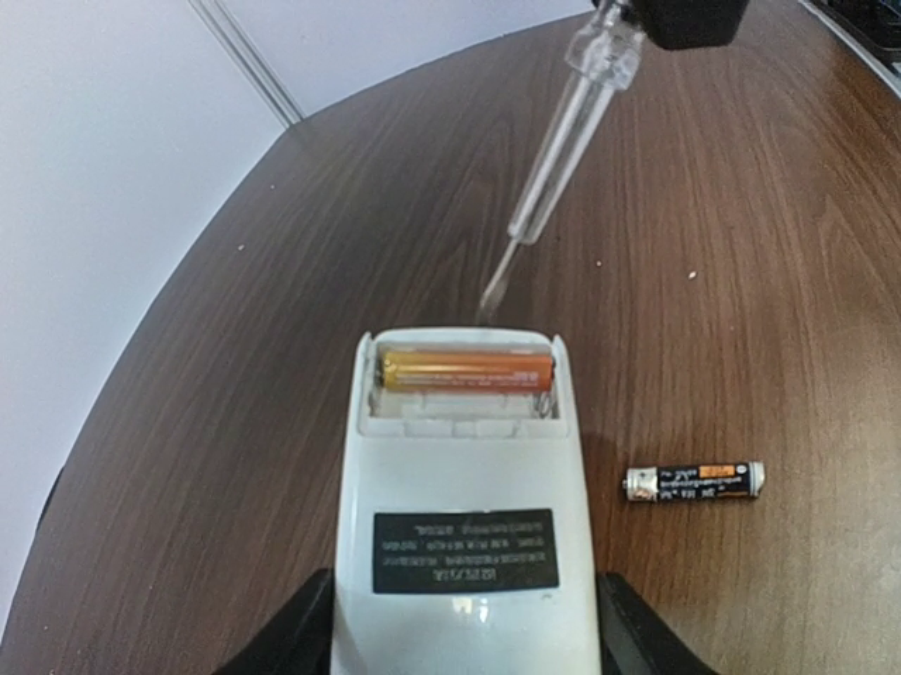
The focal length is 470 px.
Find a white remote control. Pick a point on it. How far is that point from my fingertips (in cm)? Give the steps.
Where the fingertips would meet: pixel (467, 596), depth ≈ 9.3 cm
White remote control: pixel (465, 506), depth ≈ 9.3 cm
Forward = object depth − fingertip depth = 9.3 − 9.3 = 0.0 cm
Right of the fingertips ≈ 0.0 cm
Down from the fingertips ≈ -2.1 cm
Straight-line distance = √(forward² + right² + down²) = √(0.0² + 0.0² + (-2.1)²) = 2.1 cm
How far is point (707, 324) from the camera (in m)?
0.159
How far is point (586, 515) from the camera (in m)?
0.094
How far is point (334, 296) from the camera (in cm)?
28.3
